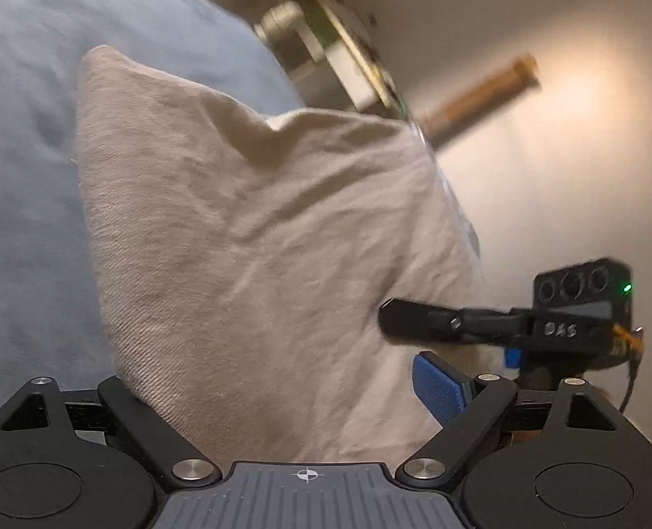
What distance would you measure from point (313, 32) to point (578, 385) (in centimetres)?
157.8

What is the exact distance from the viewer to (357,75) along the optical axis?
4.365ft

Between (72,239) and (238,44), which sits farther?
(238,44)

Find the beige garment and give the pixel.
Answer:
(254, 234)

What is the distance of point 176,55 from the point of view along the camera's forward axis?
0.543m

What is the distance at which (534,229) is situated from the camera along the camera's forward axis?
5.345 feet

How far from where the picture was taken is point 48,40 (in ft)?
1.049

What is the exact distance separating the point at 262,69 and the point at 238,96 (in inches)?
8.82

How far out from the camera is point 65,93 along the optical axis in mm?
326

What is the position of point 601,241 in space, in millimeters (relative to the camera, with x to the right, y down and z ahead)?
(1255, -107, 1488)

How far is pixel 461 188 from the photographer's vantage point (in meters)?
1.734

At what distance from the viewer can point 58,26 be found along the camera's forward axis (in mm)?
338

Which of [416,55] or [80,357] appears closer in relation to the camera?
[80,357]

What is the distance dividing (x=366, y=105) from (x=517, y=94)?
78.6 centimetres

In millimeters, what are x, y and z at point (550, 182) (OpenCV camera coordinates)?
(1015, -369, 1554)

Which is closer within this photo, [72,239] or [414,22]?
[72,239]

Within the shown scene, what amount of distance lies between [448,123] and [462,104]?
0.114 m

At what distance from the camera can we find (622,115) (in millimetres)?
1342
